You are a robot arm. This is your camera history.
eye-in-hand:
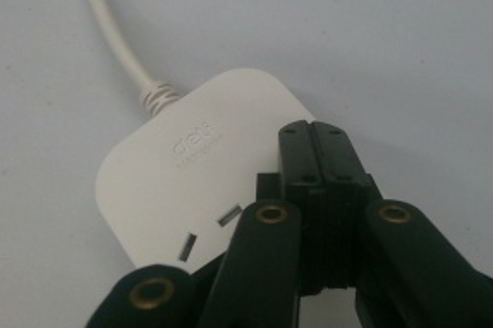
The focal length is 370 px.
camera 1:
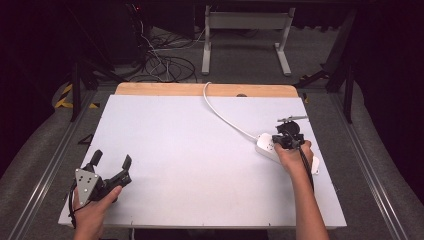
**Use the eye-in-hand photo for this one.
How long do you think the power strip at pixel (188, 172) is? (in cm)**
6.9

